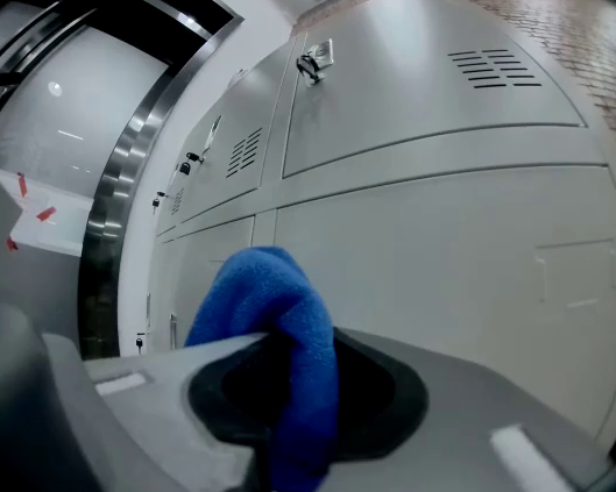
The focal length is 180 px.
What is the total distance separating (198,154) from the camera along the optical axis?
36.8 cm

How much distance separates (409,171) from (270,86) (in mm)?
294

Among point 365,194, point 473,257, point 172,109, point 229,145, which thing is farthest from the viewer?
point 172,109

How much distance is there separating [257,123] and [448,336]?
0.306 m

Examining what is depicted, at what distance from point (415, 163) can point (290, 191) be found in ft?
0.331

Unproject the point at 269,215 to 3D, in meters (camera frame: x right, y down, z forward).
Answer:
(-0.036, -0.028, 0.161)

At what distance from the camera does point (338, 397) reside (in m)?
0.076

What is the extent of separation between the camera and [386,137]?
4.26 inches

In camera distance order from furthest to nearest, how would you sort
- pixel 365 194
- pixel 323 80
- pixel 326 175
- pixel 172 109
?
pixel 172 109 → pixel 323 80 → pixel 326 175 → pixel 365 194

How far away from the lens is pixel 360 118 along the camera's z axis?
0.405ft

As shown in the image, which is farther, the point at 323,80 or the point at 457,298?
the point at 323,80

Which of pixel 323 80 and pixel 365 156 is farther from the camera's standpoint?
pixel 323 80

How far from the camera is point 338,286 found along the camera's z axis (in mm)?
111

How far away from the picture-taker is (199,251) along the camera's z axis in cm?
23.9

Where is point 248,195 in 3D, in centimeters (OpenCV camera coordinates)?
(-6.7, -5.6, 18.8)

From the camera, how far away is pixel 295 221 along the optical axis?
0.141m

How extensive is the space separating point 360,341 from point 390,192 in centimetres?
8.8

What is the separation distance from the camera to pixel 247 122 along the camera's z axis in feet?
0.795

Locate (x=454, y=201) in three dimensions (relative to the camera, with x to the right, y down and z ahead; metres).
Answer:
(0.082, -0.024, 0.079)

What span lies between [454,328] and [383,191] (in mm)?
89

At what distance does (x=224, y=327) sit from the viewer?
0.279 feet

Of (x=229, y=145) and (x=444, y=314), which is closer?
(x=444, y=314)
